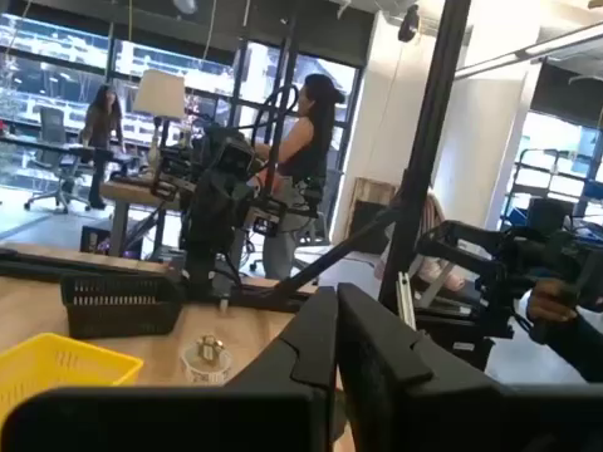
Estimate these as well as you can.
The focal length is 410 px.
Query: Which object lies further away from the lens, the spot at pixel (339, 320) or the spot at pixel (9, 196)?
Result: the spot at pixel (9, 196)
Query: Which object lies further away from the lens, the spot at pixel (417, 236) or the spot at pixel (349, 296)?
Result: the spot at pixel (417, 236)
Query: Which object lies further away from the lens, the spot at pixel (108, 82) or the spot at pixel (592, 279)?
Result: the spot at pixel (108, 82)
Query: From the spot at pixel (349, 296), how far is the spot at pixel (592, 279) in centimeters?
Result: 70.0 cm
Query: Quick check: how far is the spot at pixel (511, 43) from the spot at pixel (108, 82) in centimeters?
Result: 373.2 cm
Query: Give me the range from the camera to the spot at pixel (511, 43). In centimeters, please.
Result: 333.6 cm
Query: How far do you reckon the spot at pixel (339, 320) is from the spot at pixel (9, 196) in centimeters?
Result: 507.0 cm
